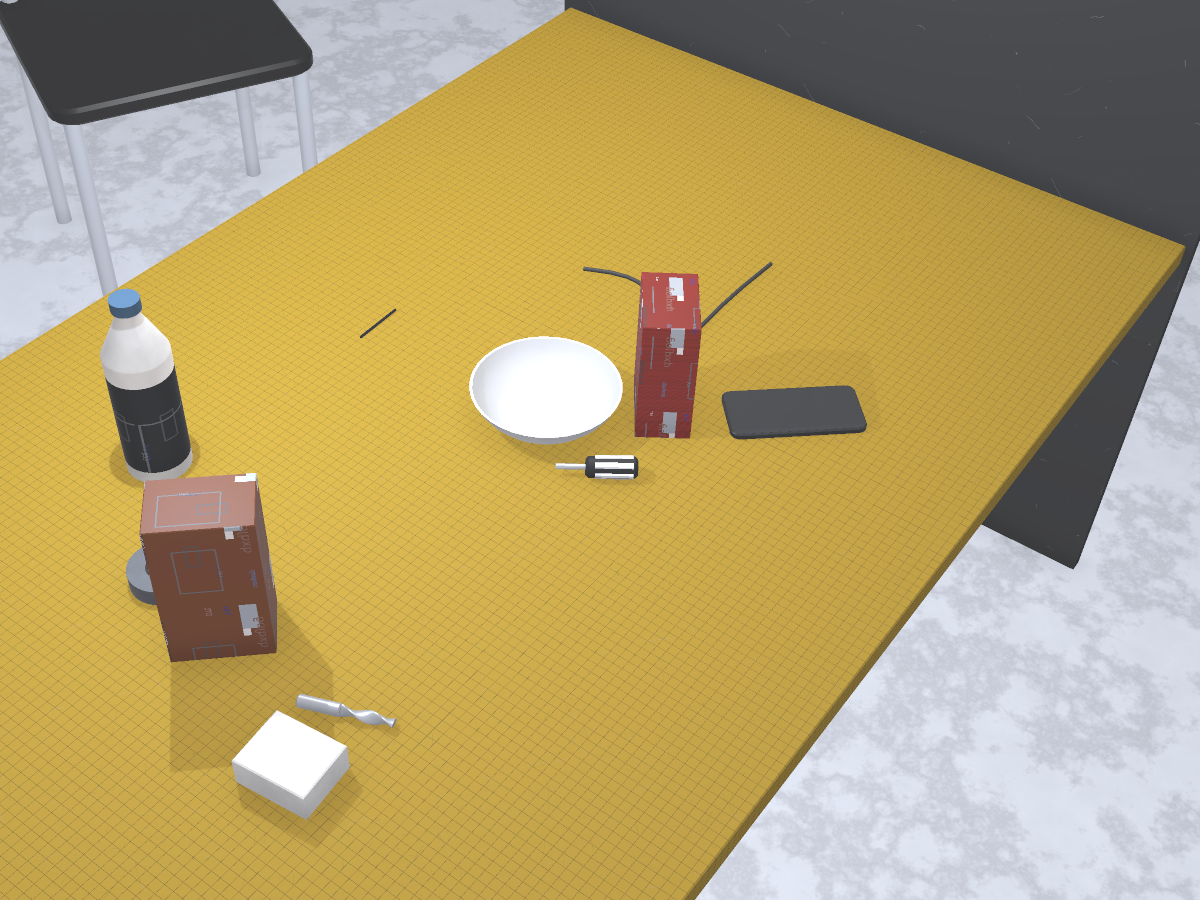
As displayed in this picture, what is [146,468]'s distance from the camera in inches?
62.23

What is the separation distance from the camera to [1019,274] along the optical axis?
191.6 centimetres

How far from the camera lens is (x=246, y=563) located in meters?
1.350

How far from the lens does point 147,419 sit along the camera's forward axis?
1.534 m

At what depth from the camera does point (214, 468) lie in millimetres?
1614

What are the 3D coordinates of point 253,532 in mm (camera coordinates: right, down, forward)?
(-300, 71, 1325)

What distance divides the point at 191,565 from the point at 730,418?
0.625 metres

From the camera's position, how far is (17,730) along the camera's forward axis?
136.6cm

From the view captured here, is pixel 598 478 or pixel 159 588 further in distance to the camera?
pixel 598 478

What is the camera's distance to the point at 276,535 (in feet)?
5.081

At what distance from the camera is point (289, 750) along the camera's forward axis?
1322 millimetres

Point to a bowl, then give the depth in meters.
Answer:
(545, 389), 1.719 meters

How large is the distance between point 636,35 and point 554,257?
57.6cm

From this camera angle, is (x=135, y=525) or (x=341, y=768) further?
(x=135, y=525)

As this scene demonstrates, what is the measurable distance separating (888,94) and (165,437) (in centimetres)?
111.5

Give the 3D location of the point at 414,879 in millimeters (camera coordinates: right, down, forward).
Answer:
(-154, 357, 1275)

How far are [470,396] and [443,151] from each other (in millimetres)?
498
